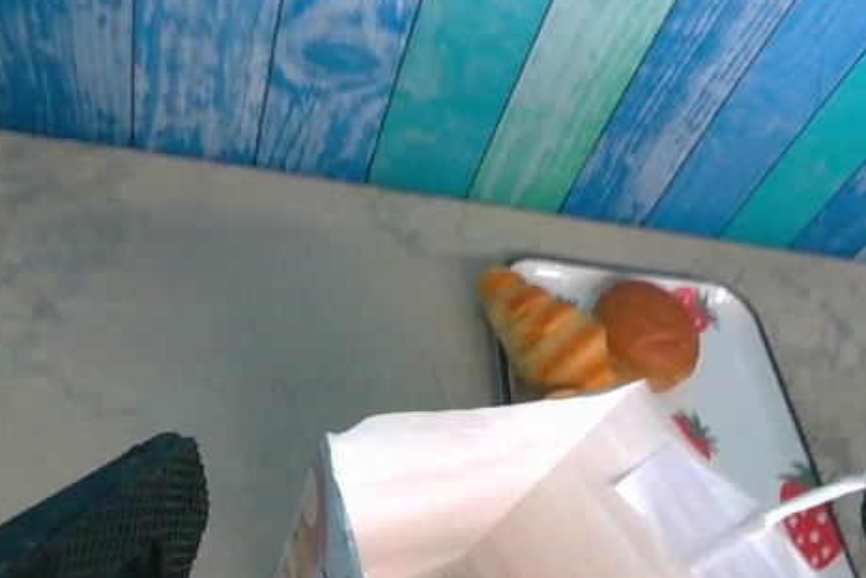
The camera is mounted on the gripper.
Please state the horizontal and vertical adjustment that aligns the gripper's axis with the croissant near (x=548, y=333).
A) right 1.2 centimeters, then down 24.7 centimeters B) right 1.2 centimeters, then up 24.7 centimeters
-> A) right 1.2 centimeters, then down 24.7 centimeters
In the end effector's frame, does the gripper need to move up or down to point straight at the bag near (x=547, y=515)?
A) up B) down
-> B) down
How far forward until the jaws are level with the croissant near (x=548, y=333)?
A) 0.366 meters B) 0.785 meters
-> A) 0.366 meters
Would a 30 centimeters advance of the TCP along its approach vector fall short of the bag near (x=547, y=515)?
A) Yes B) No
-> B) No
